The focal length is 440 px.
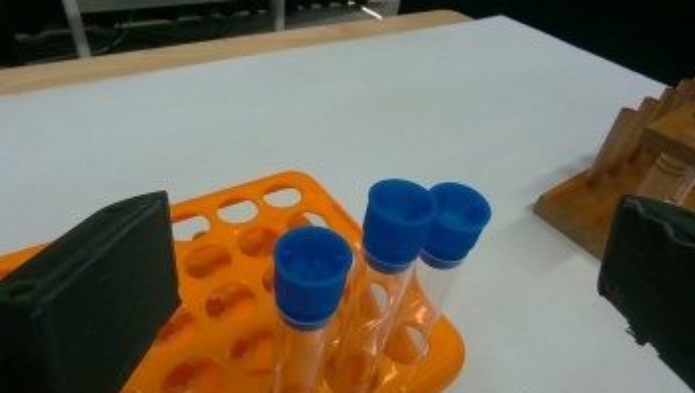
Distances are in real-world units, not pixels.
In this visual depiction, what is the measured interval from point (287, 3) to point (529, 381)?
2.399 meters

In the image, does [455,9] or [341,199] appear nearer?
[341,199]

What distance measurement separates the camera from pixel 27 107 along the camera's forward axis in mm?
325

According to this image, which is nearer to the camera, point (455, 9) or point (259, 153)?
point (259, 153)

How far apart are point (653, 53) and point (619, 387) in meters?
0.989

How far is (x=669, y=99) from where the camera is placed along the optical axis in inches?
11.67

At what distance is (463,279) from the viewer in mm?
242

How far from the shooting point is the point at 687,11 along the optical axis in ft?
2.824

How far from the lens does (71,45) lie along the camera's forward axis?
5.876 ft

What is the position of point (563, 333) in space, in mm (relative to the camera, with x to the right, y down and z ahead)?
(110, 70, 221)

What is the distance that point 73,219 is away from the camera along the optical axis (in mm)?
244

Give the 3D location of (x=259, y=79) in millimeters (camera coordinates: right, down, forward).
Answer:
(-81, -108, 399)

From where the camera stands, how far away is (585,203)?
28.4 centimetres

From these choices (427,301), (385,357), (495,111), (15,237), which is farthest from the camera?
(495,111)

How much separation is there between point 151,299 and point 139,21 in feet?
7.371

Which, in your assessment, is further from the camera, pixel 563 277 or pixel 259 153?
pixel 259 153

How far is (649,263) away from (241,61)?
41.0 centimetres

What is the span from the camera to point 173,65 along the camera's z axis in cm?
44.3

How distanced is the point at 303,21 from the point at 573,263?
2.244 m

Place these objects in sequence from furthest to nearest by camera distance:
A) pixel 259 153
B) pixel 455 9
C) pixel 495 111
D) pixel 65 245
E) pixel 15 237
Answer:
pixel 455 9, pixel 495 111, pixel 259 153, pixel 15 237, pixel 65 245

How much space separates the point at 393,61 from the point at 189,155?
25.6 centimetres

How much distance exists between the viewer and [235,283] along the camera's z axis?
16.5 cm

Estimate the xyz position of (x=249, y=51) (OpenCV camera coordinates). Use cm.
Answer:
(-11.1, -16.5, 49.2)
